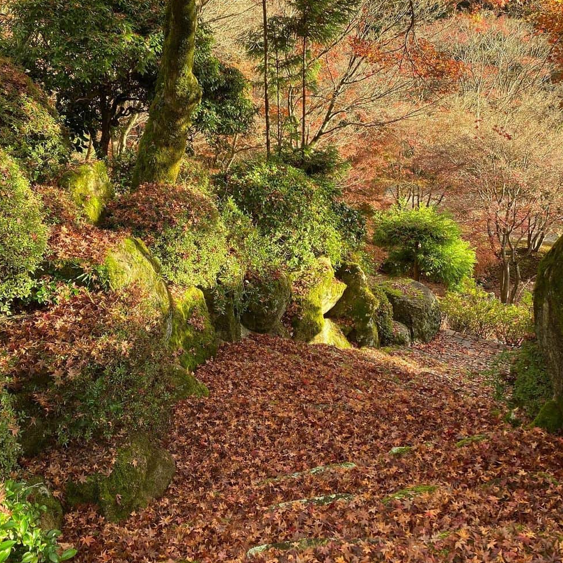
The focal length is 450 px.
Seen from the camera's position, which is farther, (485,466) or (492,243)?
(492,243)

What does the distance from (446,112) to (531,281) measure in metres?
9.26

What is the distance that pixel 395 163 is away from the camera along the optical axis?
70.9ft

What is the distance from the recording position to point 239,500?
4123mm

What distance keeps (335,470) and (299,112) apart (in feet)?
50.5

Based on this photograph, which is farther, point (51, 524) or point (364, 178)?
point (364, 178)

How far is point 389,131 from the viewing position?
717 inches

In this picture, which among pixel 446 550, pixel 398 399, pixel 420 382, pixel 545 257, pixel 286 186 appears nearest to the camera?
pixel 446 550

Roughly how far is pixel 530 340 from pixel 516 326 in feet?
32.0

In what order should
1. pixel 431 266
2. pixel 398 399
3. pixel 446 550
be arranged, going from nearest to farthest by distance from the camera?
pixel 446 550
pixel 398 399
pixel 431 266

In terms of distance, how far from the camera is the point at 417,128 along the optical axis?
1828cm

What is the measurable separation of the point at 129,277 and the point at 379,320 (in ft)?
28.5

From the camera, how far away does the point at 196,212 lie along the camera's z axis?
7.35 metres

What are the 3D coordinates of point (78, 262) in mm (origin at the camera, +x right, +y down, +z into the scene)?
(-1974, -182, 4348)

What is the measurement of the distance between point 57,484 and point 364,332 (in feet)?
28.5

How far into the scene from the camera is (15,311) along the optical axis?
4012 mm

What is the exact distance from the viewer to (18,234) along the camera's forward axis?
3.86 m

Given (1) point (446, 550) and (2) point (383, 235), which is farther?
(2) point (383, 235)

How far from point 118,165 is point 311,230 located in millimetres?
4313

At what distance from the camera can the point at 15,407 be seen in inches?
142

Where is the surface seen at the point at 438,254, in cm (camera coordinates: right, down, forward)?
(599, -104, 1725)

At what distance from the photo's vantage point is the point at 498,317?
14.6 meters

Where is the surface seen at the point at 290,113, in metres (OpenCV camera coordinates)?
(0.33, -5.89, 15.71)
